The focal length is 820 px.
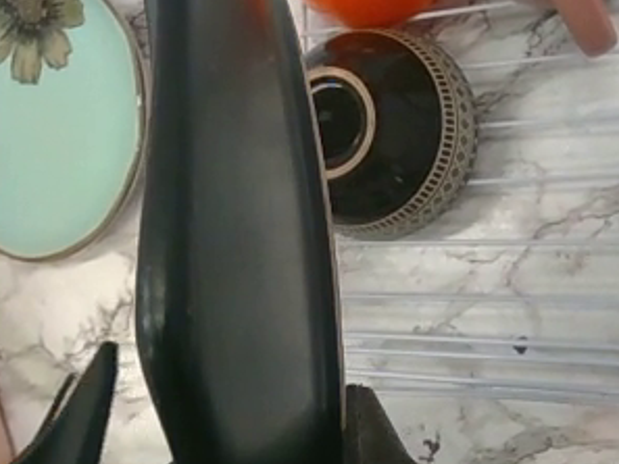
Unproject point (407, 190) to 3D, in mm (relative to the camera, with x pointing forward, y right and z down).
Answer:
(396, 47, -20)

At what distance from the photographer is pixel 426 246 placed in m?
0.464

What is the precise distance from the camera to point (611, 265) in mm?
415

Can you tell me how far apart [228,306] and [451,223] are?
38.2cm

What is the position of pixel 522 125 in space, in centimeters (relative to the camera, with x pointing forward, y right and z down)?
(43.8, 11.3, -5.6)

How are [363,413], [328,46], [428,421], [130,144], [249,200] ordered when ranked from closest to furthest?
1. [249,200]
2. [363,413]
3. [328,46]
4. [428,421]
5. [130,144]

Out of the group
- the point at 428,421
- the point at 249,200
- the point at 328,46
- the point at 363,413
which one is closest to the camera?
the point at 249,200

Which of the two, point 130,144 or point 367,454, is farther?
point 130,144

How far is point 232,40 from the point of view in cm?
10.2

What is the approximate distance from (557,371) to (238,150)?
36.9cm

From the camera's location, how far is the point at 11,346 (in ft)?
2.050

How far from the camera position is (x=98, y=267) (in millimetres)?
581

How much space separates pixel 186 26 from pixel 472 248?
14.88 inches

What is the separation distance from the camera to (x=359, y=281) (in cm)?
48.4

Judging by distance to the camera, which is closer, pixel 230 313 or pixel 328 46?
pixel 230 313

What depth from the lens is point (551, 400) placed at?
42.8cm

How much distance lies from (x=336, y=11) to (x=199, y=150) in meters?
0.362

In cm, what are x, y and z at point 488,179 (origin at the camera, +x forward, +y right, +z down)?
(43.5, 9.5, -2.7)

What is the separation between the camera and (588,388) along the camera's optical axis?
1.371 feet

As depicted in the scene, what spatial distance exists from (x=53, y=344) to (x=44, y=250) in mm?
76

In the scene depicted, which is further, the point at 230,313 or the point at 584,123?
the point at 584,123

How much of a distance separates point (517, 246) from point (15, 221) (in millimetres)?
357

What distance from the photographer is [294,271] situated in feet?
0.372
